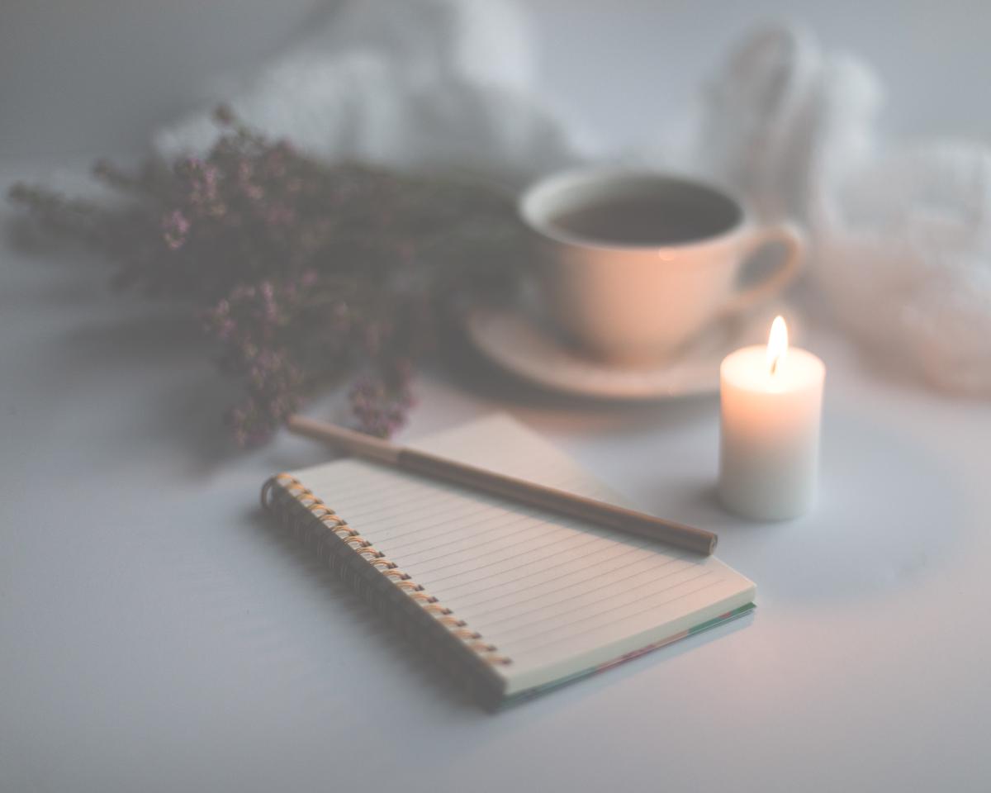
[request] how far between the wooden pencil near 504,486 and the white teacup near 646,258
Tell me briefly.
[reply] Roughly 12.1 centimetres in a straight line.
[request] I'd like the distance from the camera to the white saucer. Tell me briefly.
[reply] Around 65.6 centimetres.
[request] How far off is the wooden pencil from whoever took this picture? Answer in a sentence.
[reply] It's 57.7 centimetres away.
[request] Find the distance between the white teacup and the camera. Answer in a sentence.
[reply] I'd estimate 63.5 centimetres.
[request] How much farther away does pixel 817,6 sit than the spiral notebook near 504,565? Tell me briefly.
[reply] Around 33.5 centimetres, I think.
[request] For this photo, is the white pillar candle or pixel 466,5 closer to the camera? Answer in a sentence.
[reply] The white pillar candle is nearer.
